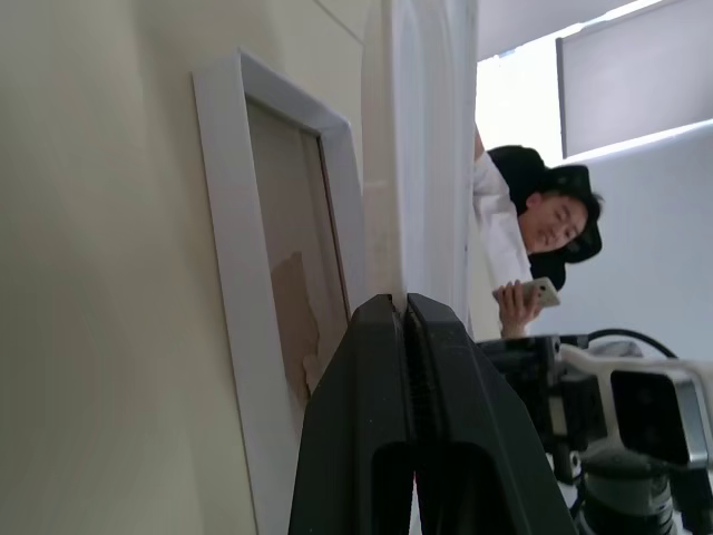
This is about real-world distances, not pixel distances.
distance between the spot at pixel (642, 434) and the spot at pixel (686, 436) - 2.2 cm
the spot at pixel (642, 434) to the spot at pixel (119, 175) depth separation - 6.7 cm
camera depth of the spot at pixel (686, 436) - 18.3 cm
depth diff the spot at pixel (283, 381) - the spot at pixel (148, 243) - 2.1 cm
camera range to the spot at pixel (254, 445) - 16.2 cm
